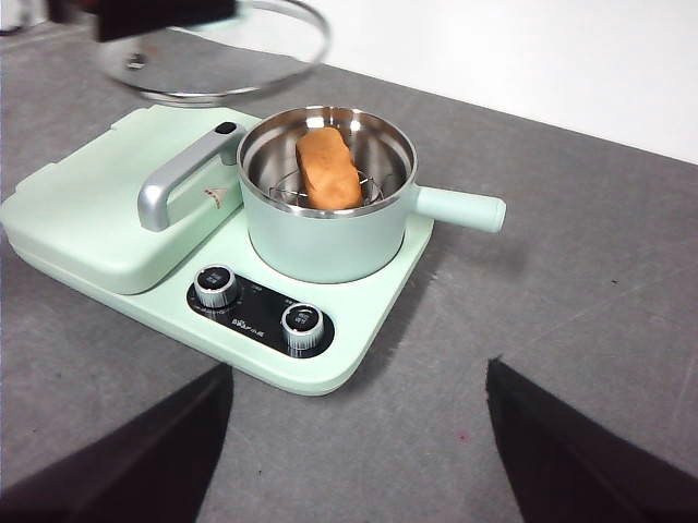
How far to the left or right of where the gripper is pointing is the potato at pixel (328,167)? Left: 0.025 meters
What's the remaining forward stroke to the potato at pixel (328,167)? 0.319 meters
